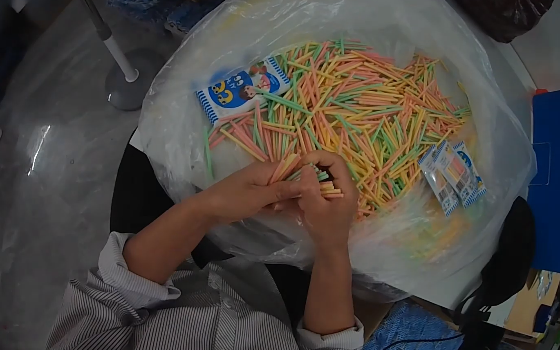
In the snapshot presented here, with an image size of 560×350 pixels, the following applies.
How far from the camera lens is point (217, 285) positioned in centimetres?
34.0

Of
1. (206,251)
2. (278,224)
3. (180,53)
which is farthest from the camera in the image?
(206,251)

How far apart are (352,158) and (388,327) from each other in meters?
0.398

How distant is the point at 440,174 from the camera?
0.333 meters

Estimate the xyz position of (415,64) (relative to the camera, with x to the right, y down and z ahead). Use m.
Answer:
(0.230, -0.196, 0.359)

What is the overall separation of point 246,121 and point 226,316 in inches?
9.24

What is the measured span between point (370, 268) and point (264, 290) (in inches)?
7.62

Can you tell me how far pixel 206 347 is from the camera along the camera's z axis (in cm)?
22.0

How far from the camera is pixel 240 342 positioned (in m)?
0.243

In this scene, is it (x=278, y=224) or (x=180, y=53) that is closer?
(x=180, y=53)

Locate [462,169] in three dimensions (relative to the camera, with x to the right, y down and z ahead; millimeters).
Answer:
(299, -12, 335)

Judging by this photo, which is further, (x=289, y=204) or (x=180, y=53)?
(x=289, y=204)

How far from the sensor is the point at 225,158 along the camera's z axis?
0.949 ft

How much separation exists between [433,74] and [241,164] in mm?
378

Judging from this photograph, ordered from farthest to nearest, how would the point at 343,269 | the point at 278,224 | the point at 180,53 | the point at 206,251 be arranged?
the point at 206,251
the point at 278,224
the point at 343,269
the point at 180,53

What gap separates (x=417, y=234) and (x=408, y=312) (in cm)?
26.4

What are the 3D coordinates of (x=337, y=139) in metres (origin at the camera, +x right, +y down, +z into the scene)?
(0.071, -0.044, 0.305)

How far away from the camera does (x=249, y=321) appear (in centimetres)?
27.5

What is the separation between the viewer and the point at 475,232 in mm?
338

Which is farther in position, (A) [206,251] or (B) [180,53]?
(A) [206,251]

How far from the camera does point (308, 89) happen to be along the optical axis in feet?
0.964

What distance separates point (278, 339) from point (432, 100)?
0.432m

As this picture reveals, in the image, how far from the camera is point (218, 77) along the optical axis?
0.924 feet
